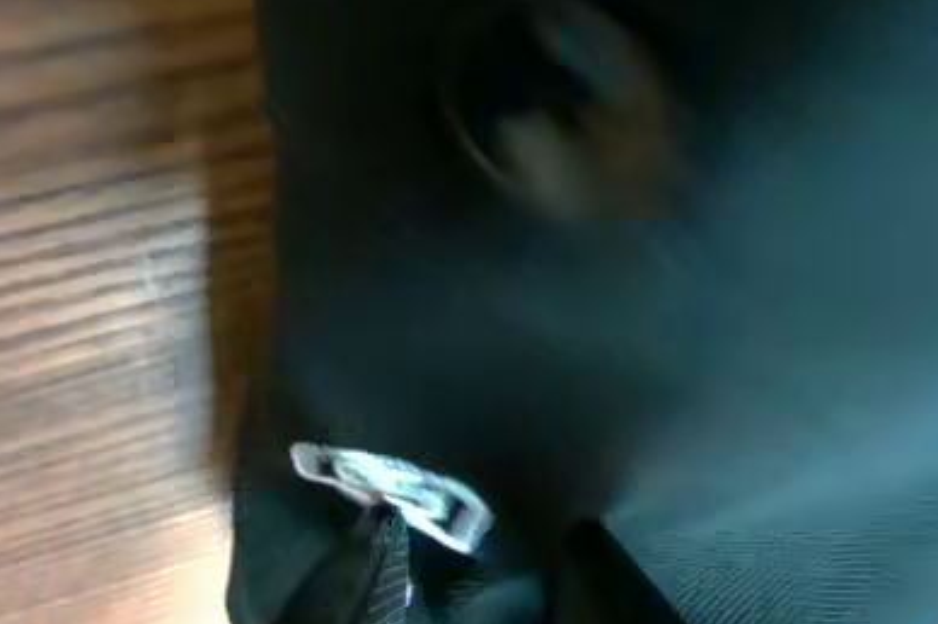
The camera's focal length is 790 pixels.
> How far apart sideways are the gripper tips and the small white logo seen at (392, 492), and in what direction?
Left 12 mm.
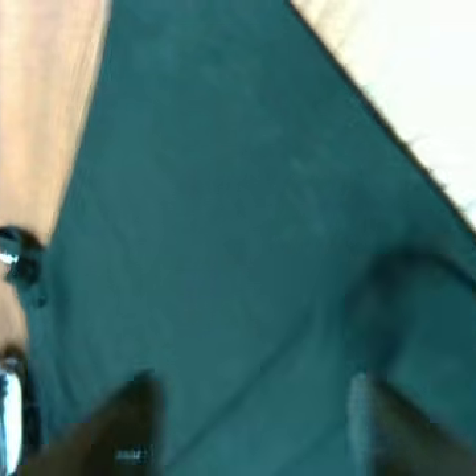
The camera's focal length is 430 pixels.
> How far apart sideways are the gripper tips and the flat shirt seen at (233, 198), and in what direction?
Left 13 mm.
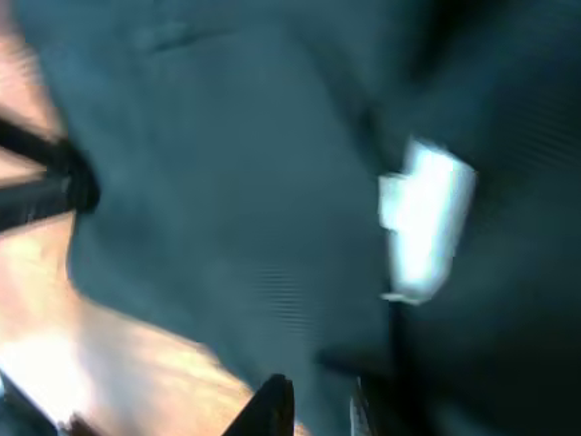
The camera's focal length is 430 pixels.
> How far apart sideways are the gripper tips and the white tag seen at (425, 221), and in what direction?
Right 28 mm.
